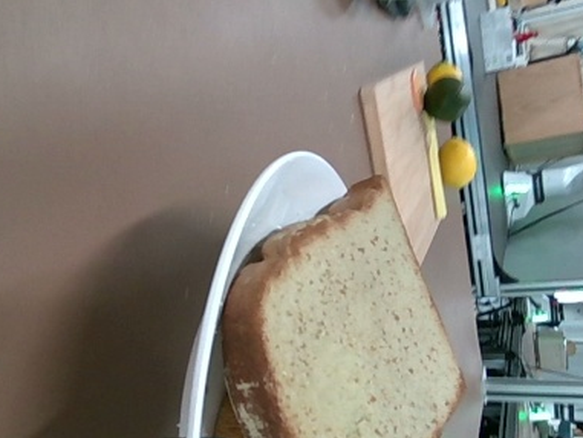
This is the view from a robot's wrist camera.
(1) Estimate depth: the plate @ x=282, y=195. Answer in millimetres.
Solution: 220 millimetres.
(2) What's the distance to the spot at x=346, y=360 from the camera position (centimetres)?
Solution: 20.2 centimetres.
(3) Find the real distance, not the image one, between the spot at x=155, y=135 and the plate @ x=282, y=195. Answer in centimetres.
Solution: 10.4 centimetres.
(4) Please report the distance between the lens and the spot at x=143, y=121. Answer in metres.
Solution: 0.286 metres.
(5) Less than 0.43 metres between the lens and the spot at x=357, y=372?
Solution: Yes.
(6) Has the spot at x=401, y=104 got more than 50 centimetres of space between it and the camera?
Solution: Yes.
